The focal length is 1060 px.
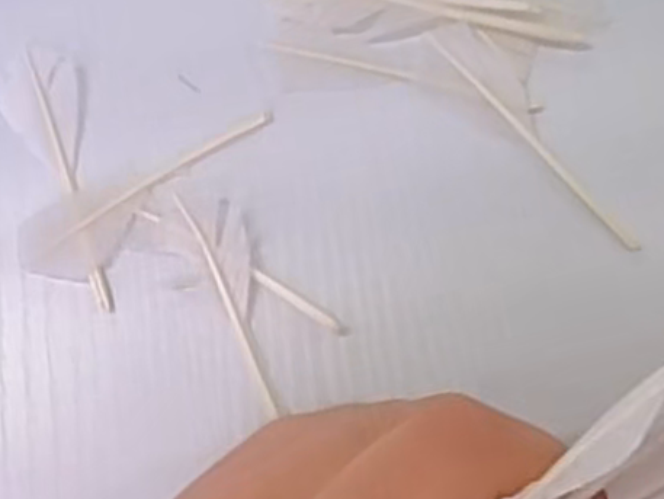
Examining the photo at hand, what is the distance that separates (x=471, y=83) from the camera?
26.4cm

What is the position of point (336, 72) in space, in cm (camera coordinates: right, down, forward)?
(0.1, -4.5, 26.8)

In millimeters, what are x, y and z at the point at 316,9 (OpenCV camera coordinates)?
(-4, -61, 267)

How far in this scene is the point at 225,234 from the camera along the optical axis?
257mm

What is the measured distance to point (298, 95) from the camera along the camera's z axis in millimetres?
266

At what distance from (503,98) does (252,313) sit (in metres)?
0.082

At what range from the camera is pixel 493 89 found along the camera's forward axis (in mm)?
263

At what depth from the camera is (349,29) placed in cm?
26.7

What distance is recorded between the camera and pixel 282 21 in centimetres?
26.8

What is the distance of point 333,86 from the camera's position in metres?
0.267

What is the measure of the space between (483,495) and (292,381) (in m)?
0.101

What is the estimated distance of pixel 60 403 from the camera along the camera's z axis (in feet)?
3.001

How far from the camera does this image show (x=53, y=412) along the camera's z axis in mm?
912

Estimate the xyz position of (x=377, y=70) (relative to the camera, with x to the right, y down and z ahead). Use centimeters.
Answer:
(1.1, -4.5, 26.8)
